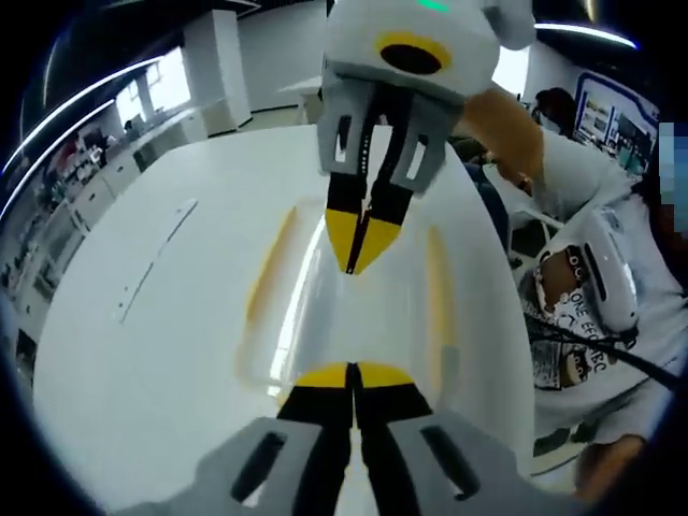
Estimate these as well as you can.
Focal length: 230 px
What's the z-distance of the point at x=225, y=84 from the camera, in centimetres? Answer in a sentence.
The point at x=225, y=84 lies at roughly 264.1 centimetres from the camera.
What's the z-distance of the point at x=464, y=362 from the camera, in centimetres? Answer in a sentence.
The point at x=464, y=362 lies at roughly 19.1 centimetres from the camera.
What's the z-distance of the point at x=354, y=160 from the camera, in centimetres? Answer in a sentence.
The point at x=354, y=160 lies at roughly 12.1 centimetres from the camera.
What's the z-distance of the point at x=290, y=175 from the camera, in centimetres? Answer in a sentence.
The point at x=290, y=175 lies at roughly 43.2 centimetres from the camera.
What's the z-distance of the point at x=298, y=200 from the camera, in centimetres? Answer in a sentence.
The point at x=298, y=200 lies at roughly 37.1 centimetres from the camera.
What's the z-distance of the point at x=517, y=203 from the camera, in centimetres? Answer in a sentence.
The point at x=517, y=203 lies at roughly 64.4 centimetres from the camera.
